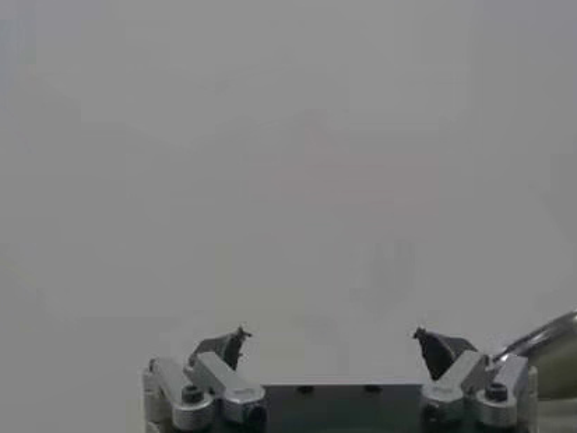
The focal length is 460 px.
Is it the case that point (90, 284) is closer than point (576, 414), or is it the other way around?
point (576, 414)

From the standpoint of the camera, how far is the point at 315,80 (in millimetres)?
610

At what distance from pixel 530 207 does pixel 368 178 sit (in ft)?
0.721

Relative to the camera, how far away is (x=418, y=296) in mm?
589

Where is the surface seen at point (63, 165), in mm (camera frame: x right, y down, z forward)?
(-291, -66, 609)

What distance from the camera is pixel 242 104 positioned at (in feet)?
1.996

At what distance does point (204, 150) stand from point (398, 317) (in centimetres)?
33.3

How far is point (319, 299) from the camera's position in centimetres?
58.9

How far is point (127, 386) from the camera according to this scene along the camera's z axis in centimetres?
58.7

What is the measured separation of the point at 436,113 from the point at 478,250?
0.619 ft

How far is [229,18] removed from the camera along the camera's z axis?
61.7 centimetres

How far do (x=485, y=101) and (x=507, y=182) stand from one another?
4.40 inches

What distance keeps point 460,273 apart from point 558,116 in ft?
0.817

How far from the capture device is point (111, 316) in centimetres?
59.7

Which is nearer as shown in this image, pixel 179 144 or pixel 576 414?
pixel 576 414

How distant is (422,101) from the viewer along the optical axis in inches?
23.89

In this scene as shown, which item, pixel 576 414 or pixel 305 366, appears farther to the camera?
pixel 305 366

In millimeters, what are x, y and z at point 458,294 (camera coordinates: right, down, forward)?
(223, 101, 588)

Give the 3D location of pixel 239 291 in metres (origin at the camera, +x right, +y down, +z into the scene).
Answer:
(-0.062, 0.096, 0.591)

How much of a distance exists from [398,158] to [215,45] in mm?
282

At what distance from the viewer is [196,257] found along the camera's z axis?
597 mm
